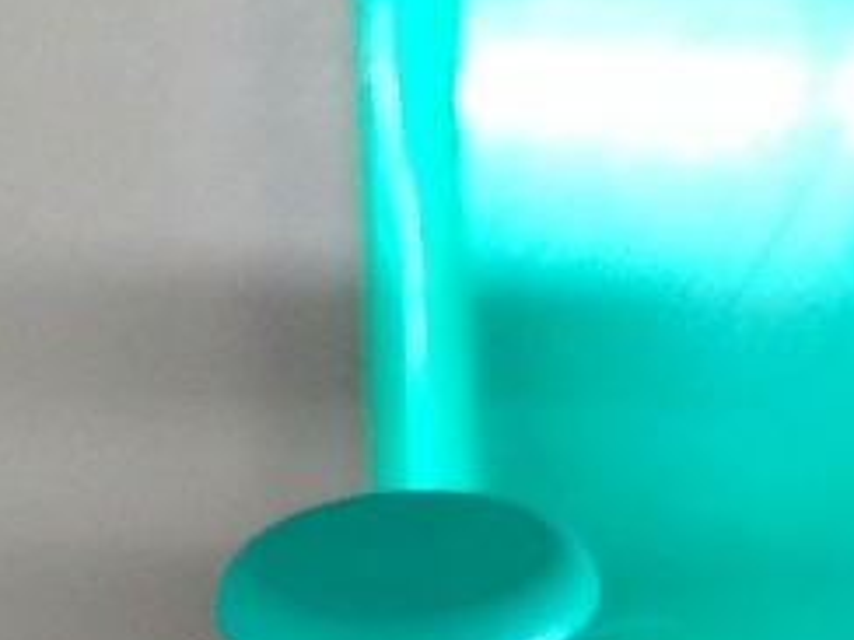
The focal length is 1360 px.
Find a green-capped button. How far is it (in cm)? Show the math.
Position in the image: (393, 599)
Endpoints: (218, 605), (593, 605)
Span in pixels = 593 - 218 = 375 px
Real span ≈ 3.8 cm
Distance from the camera = focal length · real span / span in pixels = 1360 · 3.8 / 375 = 13.8 cm
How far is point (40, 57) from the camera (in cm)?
30.9
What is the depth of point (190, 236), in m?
0.310
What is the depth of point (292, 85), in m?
0.308
